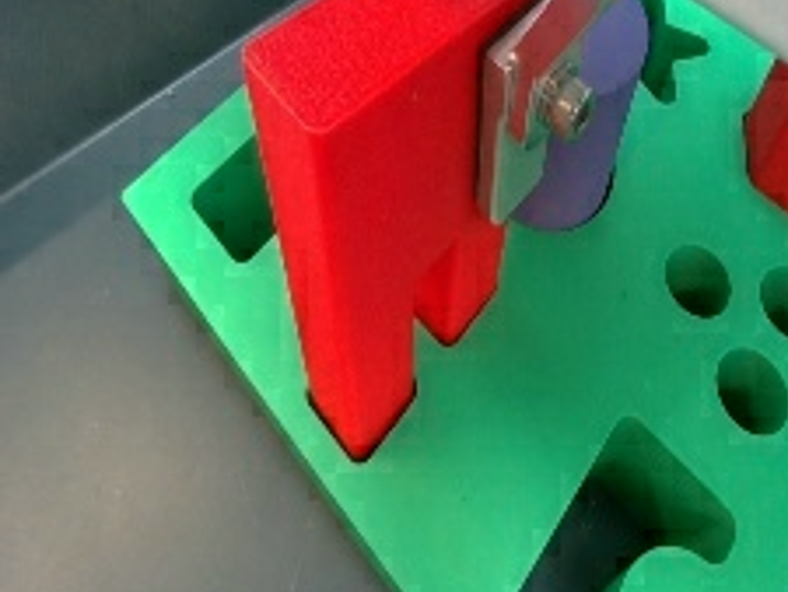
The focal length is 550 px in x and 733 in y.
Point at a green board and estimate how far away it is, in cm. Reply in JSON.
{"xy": [691, 352], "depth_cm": 17.3}
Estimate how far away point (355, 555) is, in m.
0.194
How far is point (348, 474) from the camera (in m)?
0.158
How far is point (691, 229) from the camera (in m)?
0.193
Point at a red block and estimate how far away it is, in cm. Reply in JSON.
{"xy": [365, 99], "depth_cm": 9.7}
